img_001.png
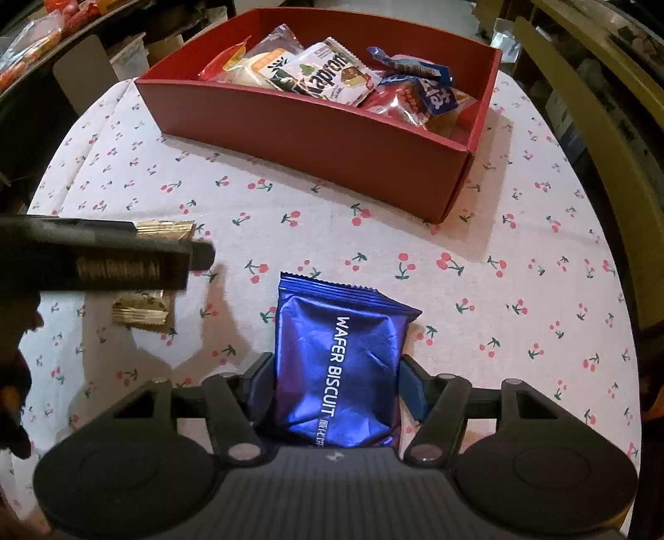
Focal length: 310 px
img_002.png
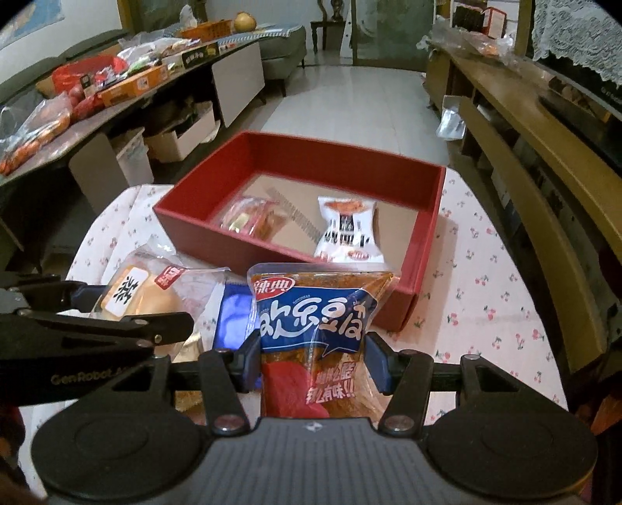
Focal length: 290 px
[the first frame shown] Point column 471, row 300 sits 17.4 cm from the camera.
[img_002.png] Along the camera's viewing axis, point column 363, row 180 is 35.6 cm out.
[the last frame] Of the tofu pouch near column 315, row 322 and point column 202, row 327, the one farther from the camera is point column 202, row 327.
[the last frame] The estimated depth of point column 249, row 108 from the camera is 136.0 cm.
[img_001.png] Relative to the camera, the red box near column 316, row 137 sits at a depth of 17.3 cm.
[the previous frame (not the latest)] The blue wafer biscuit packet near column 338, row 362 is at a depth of 13.5 cm.
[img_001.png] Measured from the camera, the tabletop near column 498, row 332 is 16.6 cm away.
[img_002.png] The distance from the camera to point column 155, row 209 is 27.9 cm.
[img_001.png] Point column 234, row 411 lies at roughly 7.2 cm from the camera.
